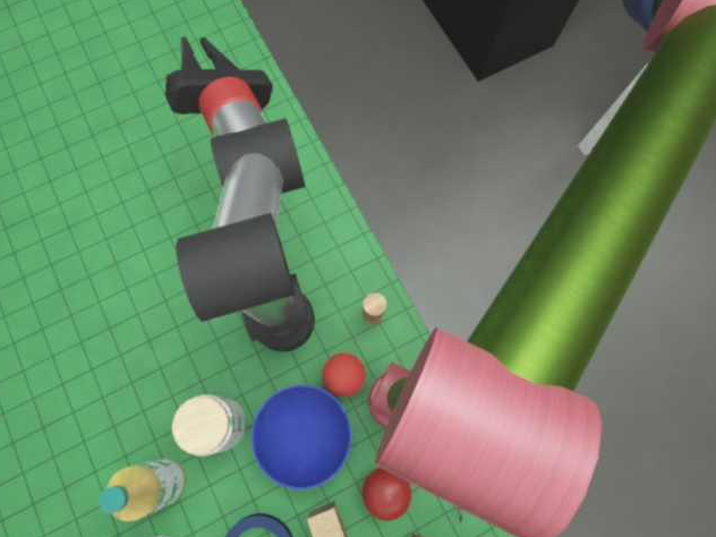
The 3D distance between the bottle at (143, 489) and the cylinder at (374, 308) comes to 15.4 in.
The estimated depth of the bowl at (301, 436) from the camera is 32.3 in.
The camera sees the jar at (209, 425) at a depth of 27.9 in.
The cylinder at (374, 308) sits 31.5 in from the camera.
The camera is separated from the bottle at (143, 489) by 26.0 in.
